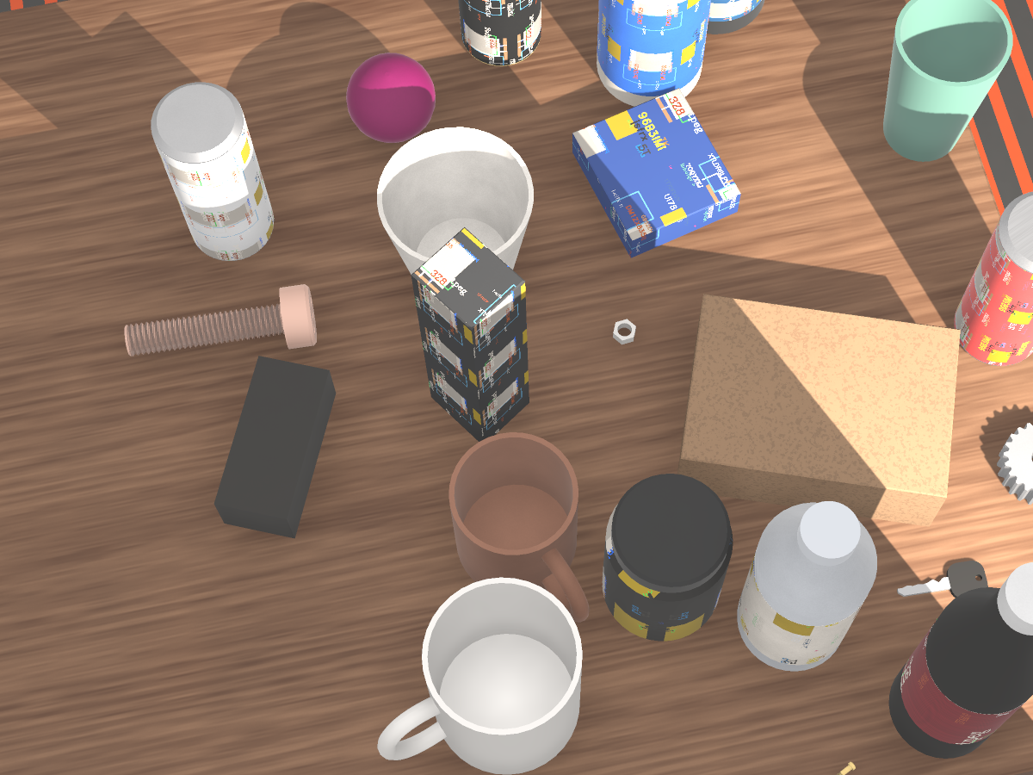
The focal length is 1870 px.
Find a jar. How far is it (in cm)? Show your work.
Location: (666, 556)
Endpoints: (605, 539), (725, 574)
Span in pixels = √((725 - 605)² + (574 - 539)²) = 125 px
Actual span ≈ 6.7 cm
Distance = focal length · actual span / span in pixels = 1870 · 6.7 / 125 = 100.2 cm
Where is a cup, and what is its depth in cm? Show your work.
Location: (454, 194)
Endpoints: (377, 203), (532, 195)
Span in pixels = √((532 - 377)² + (203 - 195)²) = 155 px
Actual span ≈ 9.2 cm
Distance = focal length · actual span / span in pixels = 1870 · 9.2 / 155 = 111.0 cm
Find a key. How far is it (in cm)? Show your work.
Location: (953, 581)
Endpoints: (905, 596), (984, 570)
Span in pixels = √((984 - 905)² + (596 - 570)²) = 83 px
Actual span ≈ 4.9 cm
Distance = focal length · actual span / span in pixels = 1870 · 4.9 / 83 = 110.4 cm
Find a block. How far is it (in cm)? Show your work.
Location: (275, 447)
Endpoints: (252, 529), (298, 364)
Span in pixels = √((298 - 252)² + (529 - 364)²) = 171 px
Actual span ≈ 10.1 cm
Distance = focal length · actual span / span in pixels = 1870 · 10.1 / 171 = 110.5 cm
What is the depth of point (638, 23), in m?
1.129
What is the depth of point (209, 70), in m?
1.235
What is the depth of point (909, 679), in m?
1.005
